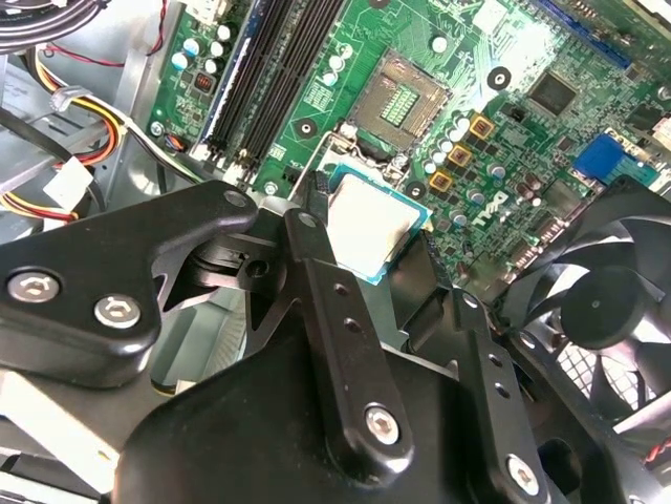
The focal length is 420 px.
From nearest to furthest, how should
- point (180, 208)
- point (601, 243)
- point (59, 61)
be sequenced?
point (180, 208), point (601, 243), point (59, 61)

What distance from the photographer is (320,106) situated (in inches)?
8.95

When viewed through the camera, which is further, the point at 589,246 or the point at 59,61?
the point at 59,61

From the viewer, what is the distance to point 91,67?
23.2cm

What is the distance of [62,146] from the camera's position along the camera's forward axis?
179mm

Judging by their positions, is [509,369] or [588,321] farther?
[588,321]

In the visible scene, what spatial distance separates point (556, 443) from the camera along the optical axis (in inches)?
3.87

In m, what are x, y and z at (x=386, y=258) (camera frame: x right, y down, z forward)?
(0.020, 0.004, 0.159)

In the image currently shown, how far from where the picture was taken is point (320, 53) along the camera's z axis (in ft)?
0.69

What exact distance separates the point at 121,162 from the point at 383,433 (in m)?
0.26

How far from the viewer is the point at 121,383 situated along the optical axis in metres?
0.07

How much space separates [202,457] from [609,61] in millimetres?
248

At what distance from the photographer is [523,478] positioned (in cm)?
6.8

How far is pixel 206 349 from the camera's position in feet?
1.01

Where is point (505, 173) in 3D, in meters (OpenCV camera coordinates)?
(0.101, -0.044, 0.243)

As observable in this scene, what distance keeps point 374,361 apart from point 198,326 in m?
0.26

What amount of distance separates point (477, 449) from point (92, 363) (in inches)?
2.57

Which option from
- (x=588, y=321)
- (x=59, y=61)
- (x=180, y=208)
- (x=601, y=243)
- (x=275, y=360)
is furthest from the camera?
(x=59, y=61)

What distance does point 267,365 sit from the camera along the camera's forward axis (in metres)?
0.07

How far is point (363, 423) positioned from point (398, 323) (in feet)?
0.26

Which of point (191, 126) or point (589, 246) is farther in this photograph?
point (191, 126)

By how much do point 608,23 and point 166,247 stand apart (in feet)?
0.62

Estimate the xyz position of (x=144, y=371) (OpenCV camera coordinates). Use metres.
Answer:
(-0.032, 0.021, 0.070)
